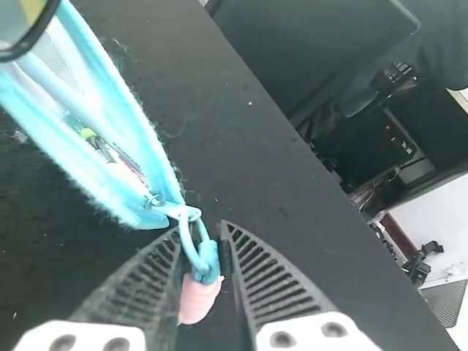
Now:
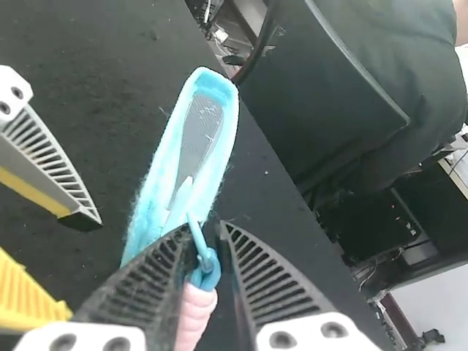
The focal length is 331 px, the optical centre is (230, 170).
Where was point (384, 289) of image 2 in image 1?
[383, 209]
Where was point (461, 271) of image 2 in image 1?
[458, 183]
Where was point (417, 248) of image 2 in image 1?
[414, 166]
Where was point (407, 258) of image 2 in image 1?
[404, 177]
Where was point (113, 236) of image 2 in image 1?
[76, 197]
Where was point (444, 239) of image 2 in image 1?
[441, 153]
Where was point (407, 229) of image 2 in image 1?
[403, 149]
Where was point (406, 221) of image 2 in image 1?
[402, 141]
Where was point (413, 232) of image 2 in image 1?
[409, 151]
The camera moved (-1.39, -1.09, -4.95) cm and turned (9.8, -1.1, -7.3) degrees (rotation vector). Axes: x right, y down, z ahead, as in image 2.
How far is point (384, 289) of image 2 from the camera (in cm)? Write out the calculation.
In image 1: (383, 209)
Lens distortion: small
With the camera's turn undone = (383, 209) rotated by (-9.8, 1.1, 7.3) degrees = (387, 290)
Disparity in x = 387 - 384 = 3 px, too small to triangulate
Estimated depth: about 142.5 cm
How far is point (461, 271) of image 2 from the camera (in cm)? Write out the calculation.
In image 1: (458, 183)
Lens distortion: small
With the camera's turn undone = (458, 183) rotated by (-9.8, 1.1, 7.3) degrees = (467, 272)
Disparity in x = 467 - 461 = 6 px, too small to triangulate
Estimated depth: about 131.8 cm
